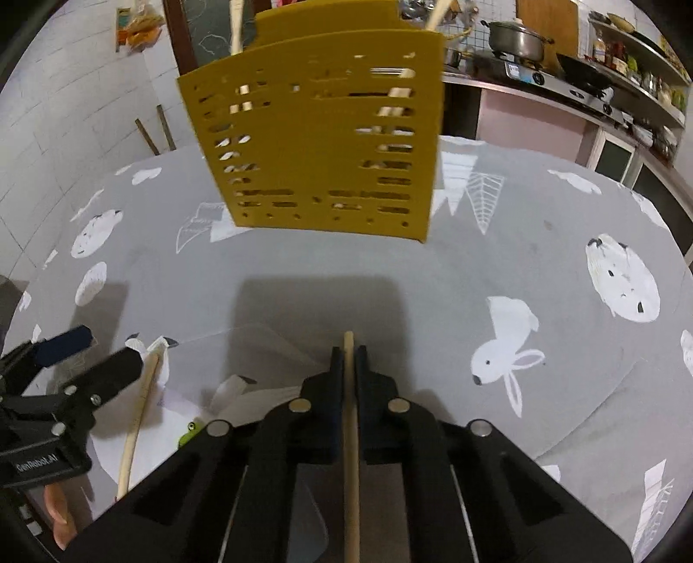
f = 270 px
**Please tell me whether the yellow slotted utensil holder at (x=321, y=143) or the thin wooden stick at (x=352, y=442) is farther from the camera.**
the yellow slotted utensil holder

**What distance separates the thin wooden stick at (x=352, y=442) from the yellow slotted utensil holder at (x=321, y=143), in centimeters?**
14.8 cm

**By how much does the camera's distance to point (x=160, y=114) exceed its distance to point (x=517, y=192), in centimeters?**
91.8 cm

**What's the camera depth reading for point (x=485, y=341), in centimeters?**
12.3 cm

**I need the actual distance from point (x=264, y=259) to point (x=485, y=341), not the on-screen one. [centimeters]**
14.4 cm

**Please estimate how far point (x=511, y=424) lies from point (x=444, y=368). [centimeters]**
4.6 cm

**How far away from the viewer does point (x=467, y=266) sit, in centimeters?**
15.3 cm

